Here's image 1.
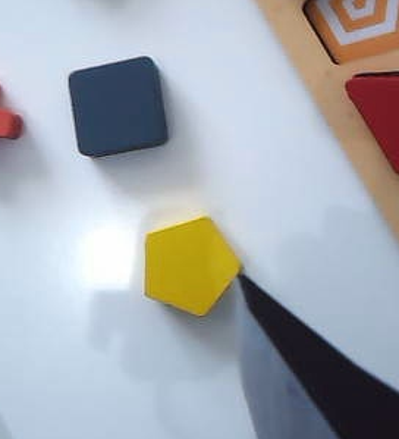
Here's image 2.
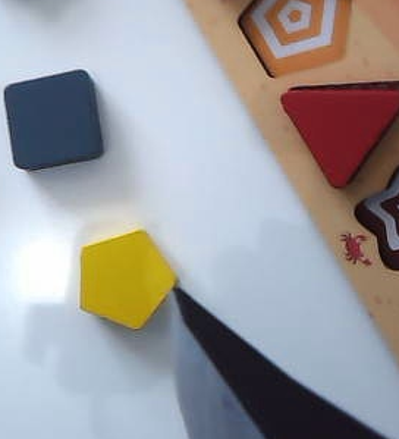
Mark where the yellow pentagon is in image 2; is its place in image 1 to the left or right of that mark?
right
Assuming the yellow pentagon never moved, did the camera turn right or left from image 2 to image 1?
left
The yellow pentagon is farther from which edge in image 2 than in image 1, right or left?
right
